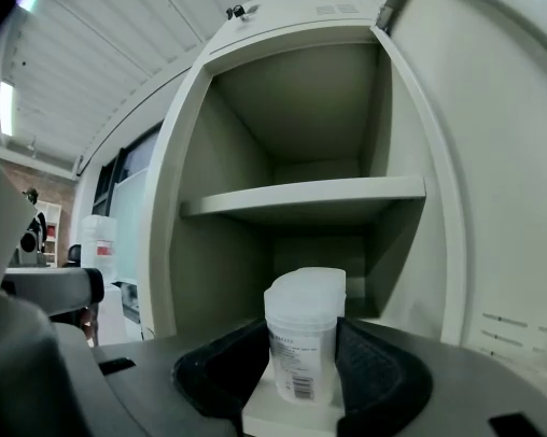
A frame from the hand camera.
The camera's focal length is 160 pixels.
### How much distance separates the camera from point (x=198, y=134) (m)? Number only.
0.247

### Which is the closer of the two, point (x=354, y=125) or point (x=211, y=187)?
point (x=211, y=187)

### I want to know how far the open locker located at (x=300, y=196) is from the camera. Use m. Number only.
0.161

### Estimate the camera's range to point (x=220, y=154). Use m. Number only.
0.300

### Which is farther away in this picture, point (x=311, y=93) or point (x=374, y=234)?
point (x=374, y=234)

### how far between point (x=354, y=125) and the open locker located at (x=300, y=196)
Use m. Number only.
0.325

